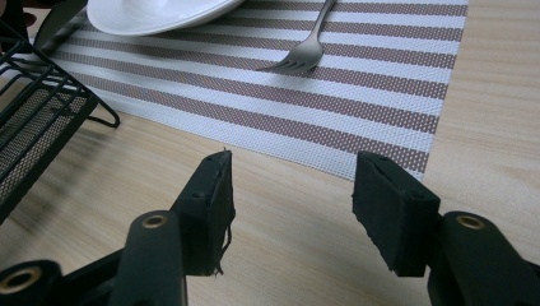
### Does point (432,91) appear closer to the camera than point (209,265) in this picture? Return a boolean.
false

### Next, the distance between the rack at pixel (38,109) and point (316,27). (in centimeters)
The segment joining the rack at pixel (38,109) and point (316,27) has a length of 18.2 cm.

### Which of the rack at pixel (38,109) or point (270,58) is the shorter distance from the camera?
Out of the rack at pixel (38,109) and point (270,58), closest to the camera is the rack at pixel (38,109).

### Depth-wise, point (280,230) or point (316,27): which comes first?
Out of point (280,230) and point (316,27), closest to the camera is point (280,230).

### Let me check the distance from point (88,105) to point (432,91). (in centimeters)
The direct distance between point (88,105) and point (432,91) works out to 20.8 cm.

### closer to camera: point (88,105) or point (413,265)?
Between point (413,265) and point (88,105), the nearer to the camera turns out to be point (413,265).

